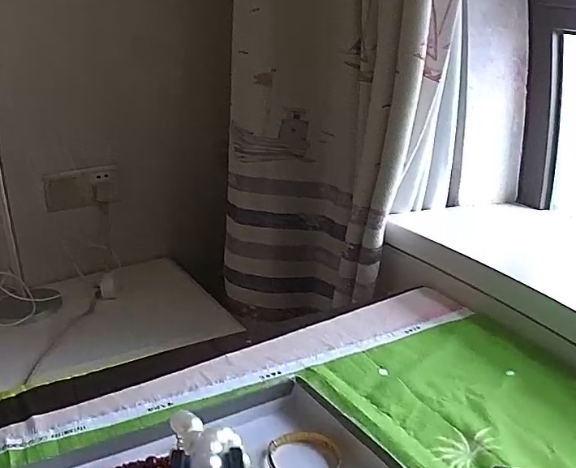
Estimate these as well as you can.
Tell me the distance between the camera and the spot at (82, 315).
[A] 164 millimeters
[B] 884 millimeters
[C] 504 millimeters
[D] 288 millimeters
B
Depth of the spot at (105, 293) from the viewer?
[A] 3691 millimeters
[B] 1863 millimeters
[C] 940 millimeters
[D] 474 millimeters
C
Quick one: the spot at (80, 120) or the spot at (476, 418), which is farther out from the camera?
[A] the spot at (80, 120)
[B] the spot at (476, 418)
A
